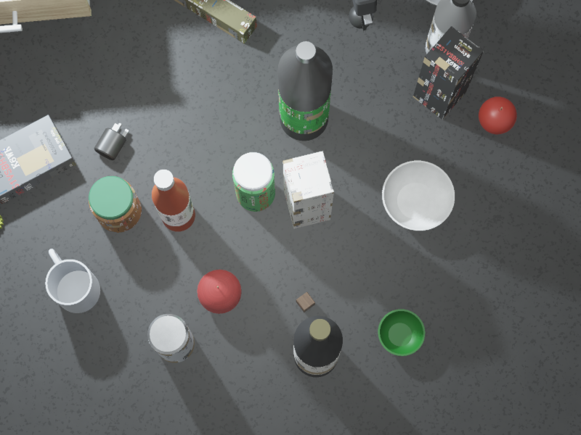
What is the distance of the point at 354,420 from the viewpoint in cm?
187.5

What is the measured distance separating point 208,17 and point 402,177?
460 mm

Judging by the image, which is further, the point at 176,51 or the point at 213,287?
the point at 176,51

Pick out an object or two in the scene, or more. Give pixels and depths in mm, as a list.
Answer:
- bottle [173, 201]: 1801 mm
- block [305, 301]: 1901 mm

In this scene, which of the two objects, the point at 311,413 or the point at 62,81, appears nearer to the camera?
the point at 311,413

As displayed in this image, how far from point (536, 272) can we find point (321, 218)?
0.385 m

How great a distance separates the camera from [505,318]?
1.917m

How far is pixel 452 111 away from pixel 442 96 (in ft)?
0.325

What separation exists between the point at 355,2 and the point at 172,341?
61.6 centimetres

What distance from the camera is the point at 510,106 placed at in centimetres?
195.2

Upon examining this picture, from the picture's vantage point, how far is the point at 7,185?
1.935m

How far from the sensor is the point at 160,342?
5.859ft

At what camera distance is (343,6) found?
2060mm

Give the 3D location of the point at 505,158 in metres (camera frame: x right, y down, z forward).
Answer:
(0.384, -0.106, 1.987)

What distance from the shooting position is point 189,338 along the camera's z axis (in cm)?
180.9

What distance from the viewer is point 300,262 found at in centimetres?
194.2

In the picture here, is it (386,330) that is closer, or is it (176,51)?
(386,330)

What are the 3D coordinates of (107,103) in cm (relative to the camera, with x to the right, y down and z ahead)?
(-33.0, -20.7, 201.5)
